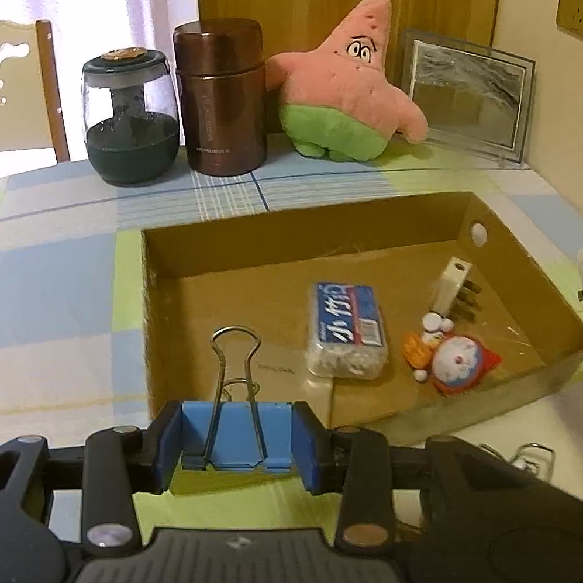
### Find the true width of the blue-and-white packet. Give it in millimetres. Answer in JSON.
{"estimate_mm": 56}

### What's the depth of the brown canister in this frame (millimetres)? Answer in JSON.
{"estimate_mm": 485}

### How far apart are the blue-and-white packet at pixel (x=347, y=331) and the brown canister at pixel (x=220, y=97) in real space, point to point (millimetres)? Answer in JSON.
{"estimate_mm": 335}

### Depth comparison between the Patrick plush and the Doraemon charm: which is farther? Answer in JSON.
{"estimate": "Patrick plush"}

### Tell me the distance between the chair at pixel (x=7, y=91) and the Patrick plush at pixel (x=344, y=91). Give it in millimetres. Answer in JSON.
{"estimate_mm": 988}

### Estimate, in the real 3D scene, the distance from the blue binder clip at pixel (x=235, y=436) to the white plug adapter at pixel (x=452, y=284). Give it in millimetres. Answer in JSON.
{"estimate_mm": 273}

